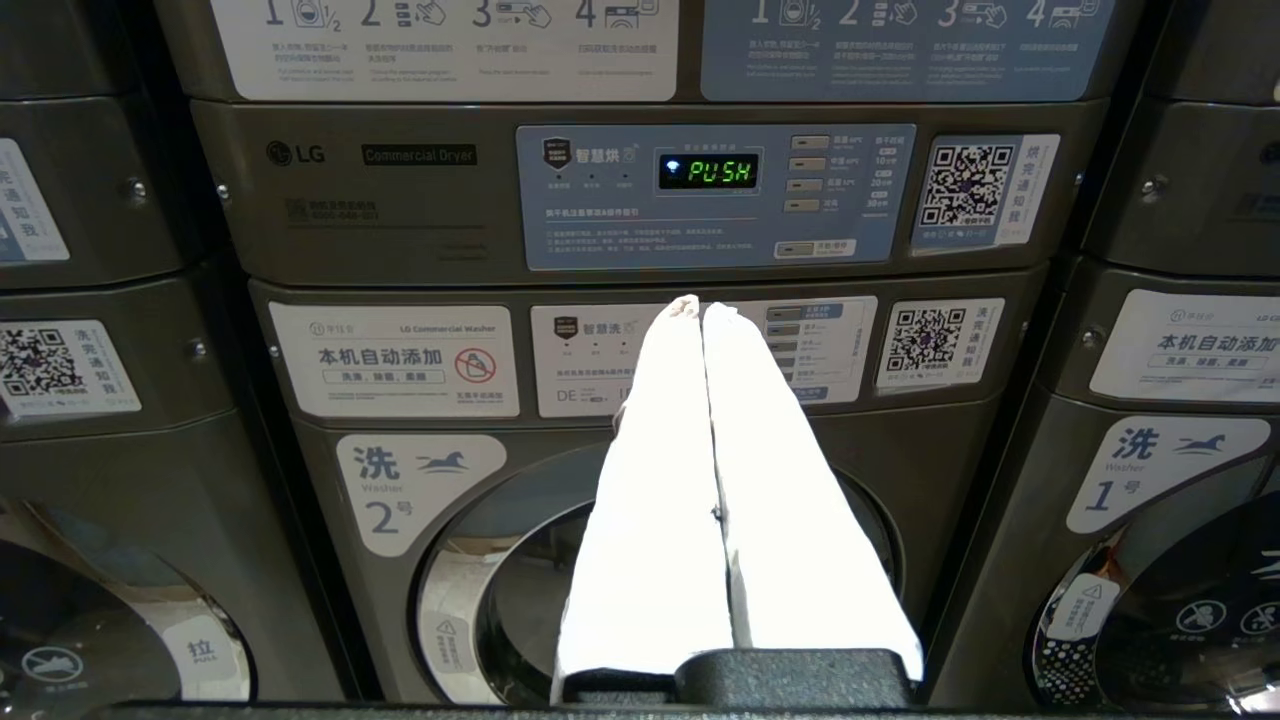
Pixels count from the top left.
### Quick one: is the blue dryer panel near (701, 194) under 20 cm wide?
A: Yes B: No
A

### Which one is farther, camera-wise: the round washer door near (520, 591) or the blue dryer panel near (701, 194)?
A: the round washer door B: the blue dryer panel
A

### Work out how far the blue dryer panel near (701, 194) is from the round washer door near (520, 591).
A: 7.7 cm B: 45.7 cm C: 13.9 cm D: 25.2 cm
B

### Report the longest visible dimension of the blue dryer panel near (701, 194).
A: 13.3 cm B: 28.0 cm
B

